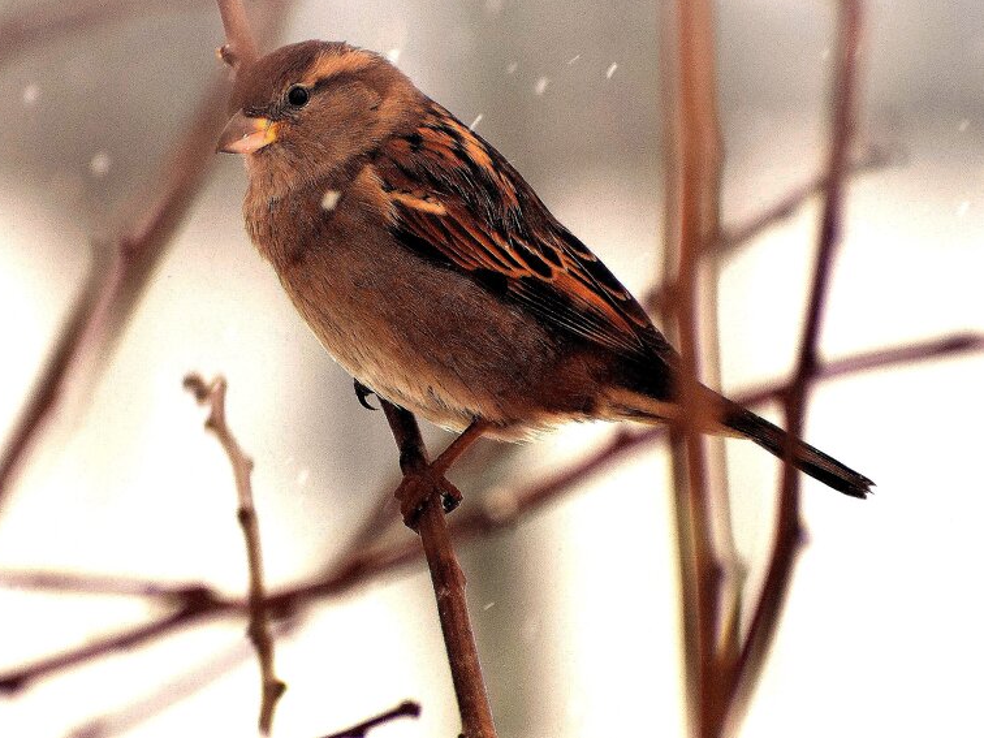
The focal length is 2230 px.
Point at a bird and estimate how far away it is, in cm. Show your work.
Pixel: (448, 266)
Edge pixels: (232, 102), (866, 496)
Apparent size = √((866 − 232)² + (496 − 102)²) = 746 px
Actual size ≈ 16.0 cm
Depth = focal length × actual size ÷ apparent size = 2230 × 16.0 ÷ 746 = 47.8 cm
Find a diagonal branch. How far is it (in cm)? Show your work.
Pixel: (253, 543)
Edge pixels: (215, 380), (271, 730)
Apparent size = √((271 − 215)² + (730 − 380)²) = 354 px
Actual size ≈ 5.7 cm
Depth = focal length × actual size ÷ apparent size = 2230 × 5.7 ÷ 354 = 35.9 cm
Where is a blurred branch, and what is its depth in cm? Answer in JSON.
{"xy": [408, 552], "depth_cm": 35.9}
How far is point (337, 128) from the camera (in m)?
0.498
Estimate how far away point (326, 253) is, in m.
0.475
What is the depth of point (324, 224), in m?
0.480
